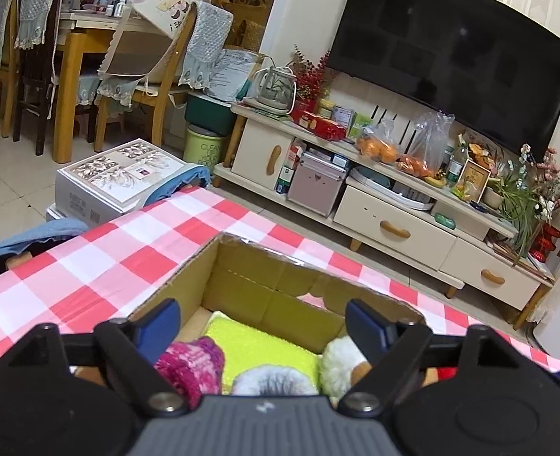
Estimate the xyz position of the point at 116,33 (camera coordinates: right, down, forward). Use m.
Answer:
(-0.646, -0.781, 1.048)

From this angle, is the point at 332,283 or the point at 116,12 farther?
the point at 116,12

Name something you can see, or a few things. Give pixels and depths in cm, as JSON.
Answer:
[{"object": "open cardboard box", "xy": [267, 266], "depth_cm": 28.4}]

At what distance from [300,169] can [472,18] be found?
1.05 meters

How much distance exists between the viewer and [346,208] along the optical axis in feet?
4.33

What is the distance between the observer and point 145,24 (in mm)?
1129

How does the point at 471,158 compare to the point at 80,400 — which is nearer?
the point at 80,400

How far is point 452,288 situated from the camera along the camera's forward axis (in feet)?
4.20

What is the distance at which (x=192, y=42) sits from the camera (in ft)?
3.88

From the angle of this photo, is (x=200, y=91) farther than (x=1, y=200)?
Yes

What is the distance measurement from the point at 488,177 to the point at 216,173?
1.22 m

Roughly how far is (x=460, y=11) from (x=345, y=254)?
119.7cm

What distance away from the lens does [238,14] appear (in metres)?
1.50

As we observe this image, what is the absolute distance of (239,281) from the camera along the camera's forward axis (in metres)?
0.30

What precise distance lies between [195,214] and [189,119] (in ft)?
3.92

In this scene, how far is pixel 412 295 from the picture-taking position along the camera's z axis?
18.63 inches

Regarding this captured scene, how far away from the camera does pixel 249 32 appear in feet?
4.96

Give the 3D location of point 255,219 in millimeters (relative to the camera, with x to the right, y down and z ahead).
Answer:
(-38, -14, 528)
